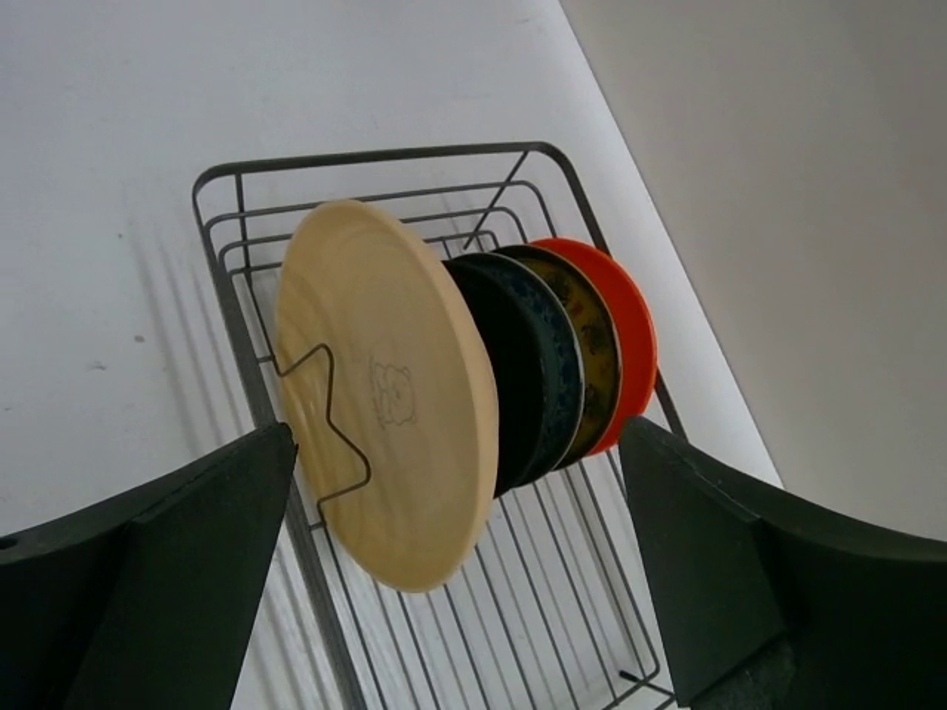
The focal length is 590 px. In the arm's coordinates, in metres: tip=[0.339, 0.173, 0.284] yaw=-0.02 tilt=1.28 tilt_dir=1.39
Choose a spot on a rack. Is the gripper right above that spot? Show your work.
Rack: pixel (537, 627)
Spot straight below the gripper: (277, 522)
Gap right in the picture ~ 0.187 m
Gap up in the picture ~ -0.067 m
Picture right, in the arm's axes = (cos(yaw), sin(yaw)) = (cos(-0.02), sin(-0.02)) = (1.000, -0.020)
Picture up, in the arm's axes = (-sin(yaw), cos(yaw)) = (0.020, 1.000)
Move = gap right * picture right + gap up * picture up = 0.187 * (1.000, -0.020) + (-0.067) * (0.020, 1.000) = (0.186, -0.071) m
New position = tip + move = (0.339, 0.173) + (0.186, -0.071) = (0.525, 0.102) m
Length of the move = sqrt(0.186**2 + (-0.071)**2) = 0.199 m
Lined up (within 0.02 m)? 0.199 >= 0.02, so no
